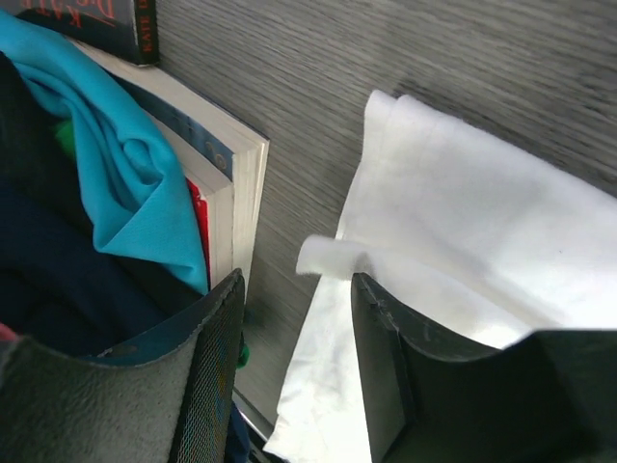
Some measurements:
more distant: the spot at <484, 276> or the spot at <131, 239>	the spot at <131, 239>
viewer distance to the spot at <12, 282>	0.19 metres
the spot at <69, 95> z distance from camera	0.20 metres
